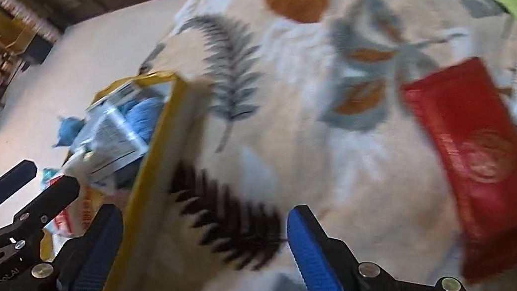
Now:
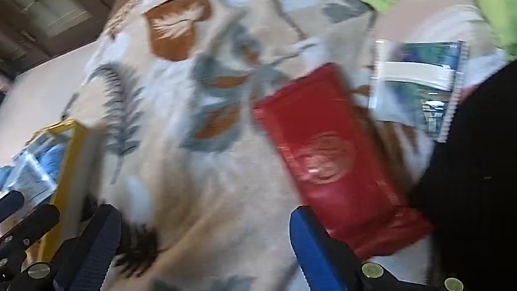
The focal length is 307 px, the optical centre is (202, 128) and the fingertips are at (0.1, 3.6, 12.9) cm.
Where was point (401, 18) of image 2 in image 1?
out of view
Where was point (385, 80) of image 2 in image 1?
out of view
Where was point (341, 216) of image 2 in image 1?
[496, 218]
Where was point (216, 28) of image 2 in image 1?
out of view
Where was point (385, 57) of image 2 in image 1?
out of view
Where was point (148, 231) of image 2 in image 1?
[267, 215]
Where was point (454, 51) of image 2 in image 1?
out of view
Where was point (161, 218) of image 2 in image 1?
[288, 200]
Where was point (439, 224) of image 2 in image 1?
out of view
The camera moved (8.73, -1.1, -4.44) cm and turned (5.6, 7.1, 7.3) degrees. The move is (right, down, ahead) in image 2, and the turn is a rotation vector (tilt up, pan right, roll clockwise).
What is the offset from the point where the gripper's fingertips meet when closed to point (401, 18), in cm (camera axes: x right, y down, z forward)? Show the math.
Same point in image 1: out of view, so can't triangulate
Depth by eye ~ 20.4 cm
Right of the camera ~ 16.6 cm
Down from the camera ~ -9.2 cm
From the fingertips = (right, down, depth) - fingertips = (16.6, -9.2, 20.4) - (0.1, 3.6, 12.9) = (16.5, -12.8, 7.5) cm
Would the fingertips close on that exact spot? no
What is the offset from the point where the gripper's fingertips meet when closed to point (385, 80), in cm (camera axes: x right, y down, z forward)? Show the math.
Same point in image 1: out of view, so can't triangulate
Depth by eye ~ 20.5 cm
Right of the camera ~ 14.1 cm
Down from the camera ~ -3.8 cm
From the fingertips = (right, down, depth) - fingertips = (14.1, -3.8, 20.5) - (0.1, 3.6, 12.9) = (14.0, -7.4, 7.6) cm
Would the fingertips close on that exact spot? no
